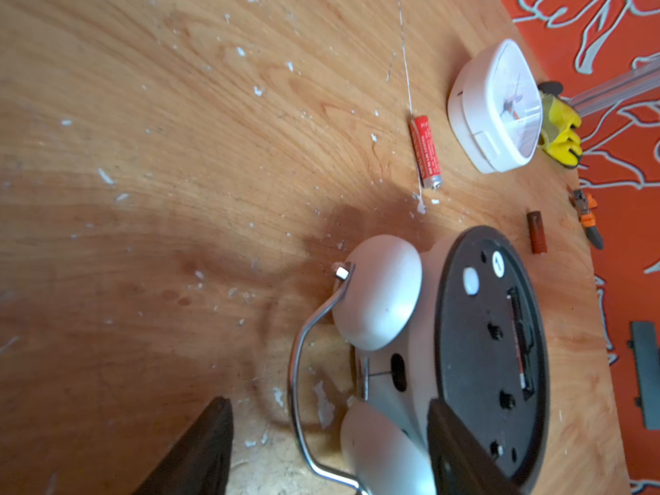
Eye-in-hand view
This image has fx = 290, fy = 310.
Say the move that gets the fingers lined up with the red battery at pixel x=419, y=124. Roughly is fine.
Shift 2 inches to the right and 3 inches up.
Along the hand's own axes, what displacement gets it to the round white alarm? Roughly is fine.
It needs 5 inches to the right, 3 inches up and 8 inches forward.
What's the forward offset of the small brown cylinder from the fingertips along the tool axis? Roughly is fine.
Close to 10 inches.
What's the approach-axis offset to the red battery at pixel x=419, y=124 from the fingertips? Roughly is fine.
Still 6 inches.
